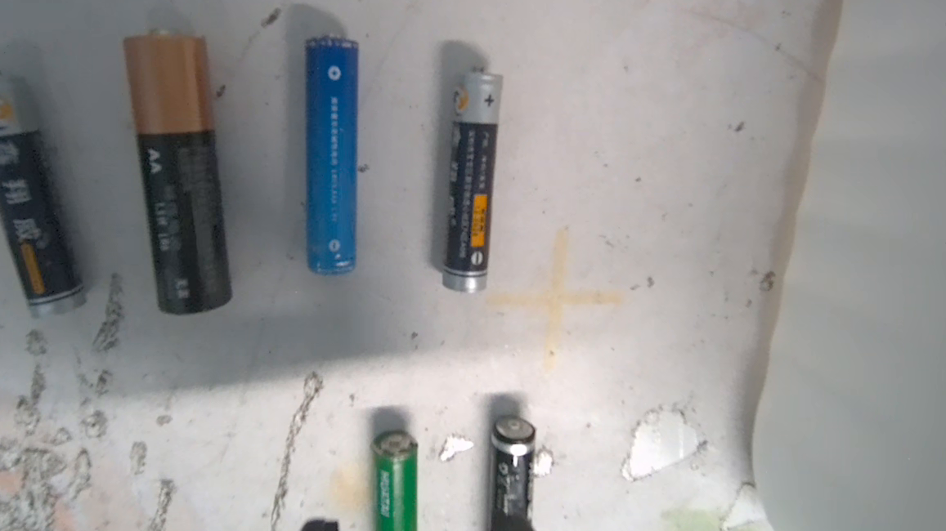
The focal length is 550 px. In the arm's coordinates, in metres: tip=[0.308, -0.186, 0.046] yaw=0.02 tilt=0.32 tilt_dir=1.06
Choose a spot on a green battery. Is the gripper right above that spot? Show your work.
Green battery: pixel (396, 524)
Where the gripper would land: (395, 403)
Error right in the picture: about 0.000 m
Error up in the picture: about -0.024 m
Picture right, in the arm's axes = (cos(yaw), sin(yaw)) = (cos(0.02), sin(0.02)) = (1.000, 0.020)
Picture up, in the arm's axes = (-sin(yaw), cos(yaw)) = (-0.020, 1.000)
Move = error right * picture right + error up * picture up = 0.000 * (1.000, 0.020) + (-0.024) * (-0.020, 1.000) = (0.000, -0.024) m
New position = tip + move = (0.308, -0.186) + (0.000, -0.024) = (0.308, -0.210) m
Distance to move = sqrt(0.000^2 + (-0.024)^2) = 0.024 m
Lined up (within 0.02 m)? 0.024 >= 0.02, so no
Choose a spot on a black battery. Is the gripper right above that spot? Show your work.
Black battery: pixel (512, 466)
Where the gripper would land: (395, 403)
Error right in the picture: about 0.026 m
Error up in the picture: about -0.012 m
Picture right, in the arm's axes = (cos(yaw), sin(yaw)) = (cos(0.02), sin(0.02)) = (1.000, 0.020)
Picture up, in the arm's axes = (-sin(yaw), cos(yaw)) = (-0.020, 1.000)
Move = error right * picture right + error up * picture up = 0.026 * (1.000, 0.020) + (-0.012) * (-0.020, 1.000) = (0.026, -0.011) m
New position = tip + move = (0.308, -0.186) + (0.026, -0.011) = (0.334, -0.197) m
Distance to move = sqrt(0.026^2 + (-0.011)^2) = 0.028 m
Lined up (within 0.02 m)? 0.028 >= 0.02, so no
